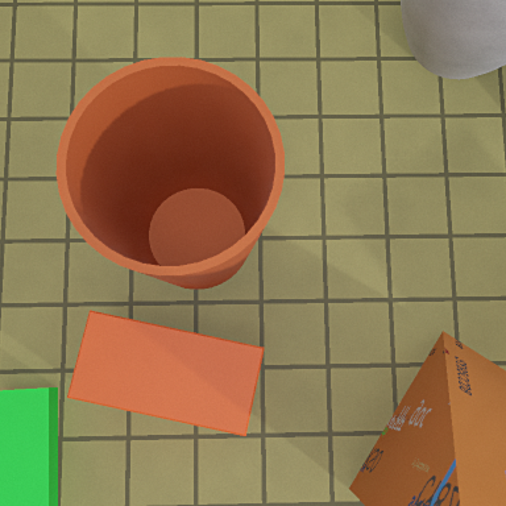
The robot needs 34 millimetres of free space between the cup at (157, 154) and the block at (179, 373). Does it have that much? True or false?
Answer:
False.
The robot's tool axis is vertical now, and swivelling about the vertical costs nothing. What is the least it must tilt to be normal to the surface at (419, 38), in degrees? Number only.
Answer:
78
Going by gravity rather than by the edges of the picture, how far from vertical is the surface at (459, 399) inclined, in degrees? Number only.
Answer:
25
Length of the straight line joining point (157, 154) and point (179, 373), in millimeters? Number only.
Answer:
89
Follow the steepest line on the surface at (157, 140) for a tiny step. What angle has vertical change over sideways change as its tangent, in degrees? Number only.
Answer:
84
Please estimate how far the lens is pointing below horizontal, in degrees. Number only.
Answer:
79
